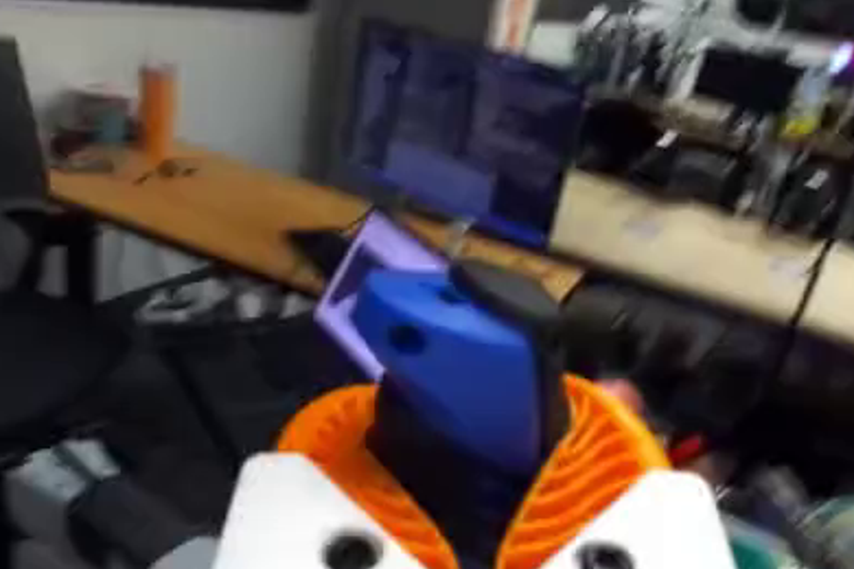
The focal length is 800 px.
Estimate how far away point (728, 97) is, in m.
4.776
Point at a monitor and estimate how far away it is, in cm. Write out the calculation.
Location: (465, 123)
Opposite edges: (433, 208), (481, 49)
Size in pixels = sqrt((481 - 433)^2 + (208 - 49)^2) = 166 px
Actual size: about 34.9 cm
Distance from the camera = focal length * actual size / size in pixels = 800 * 34.9 / 166 = 168.2 cm
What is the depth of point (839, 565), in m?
1.031
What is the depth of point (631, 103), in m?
3.759
